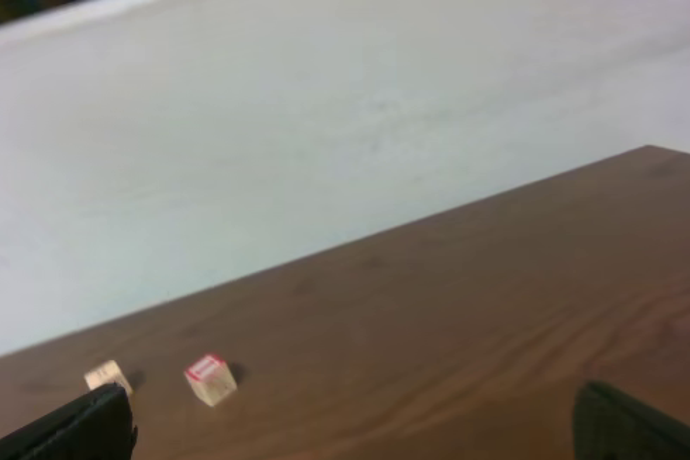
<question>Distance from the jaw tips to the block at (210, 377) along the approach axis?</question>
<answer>About 247 mm, forward only.</answer>
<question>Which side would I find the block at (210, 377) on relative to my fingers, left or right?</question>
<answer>That's left.</answer>
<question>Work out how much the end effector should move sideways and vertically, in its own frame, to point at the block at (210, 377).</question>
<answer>The gripper should go 120 mm left and 197 mm down.</answer>
